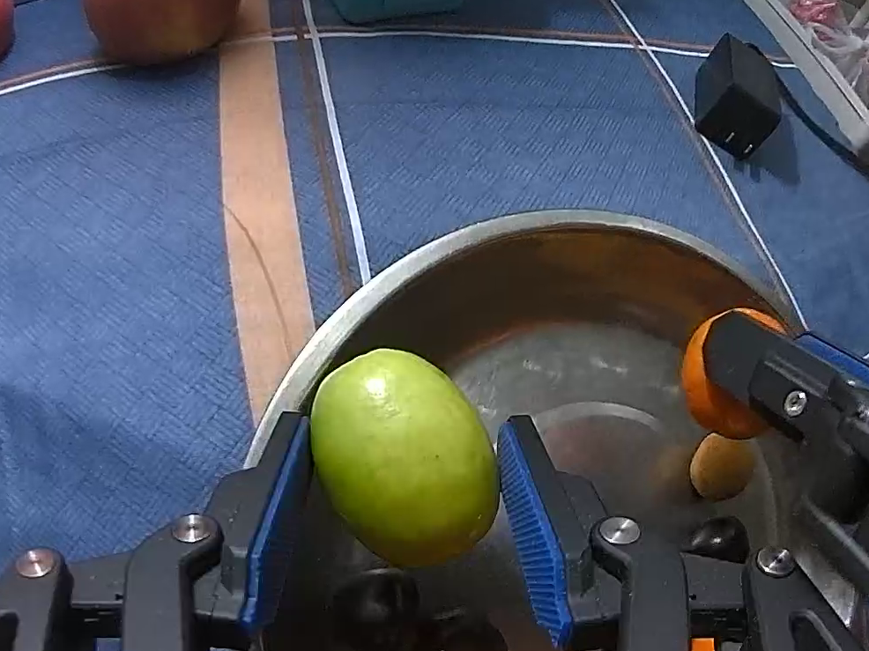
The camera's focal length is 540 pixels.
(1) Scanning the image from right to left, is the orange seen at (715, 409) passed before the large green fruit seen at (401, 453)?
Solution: Yes
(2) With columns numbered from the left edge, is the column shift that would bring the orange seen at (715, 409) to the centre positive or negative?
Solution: Negative
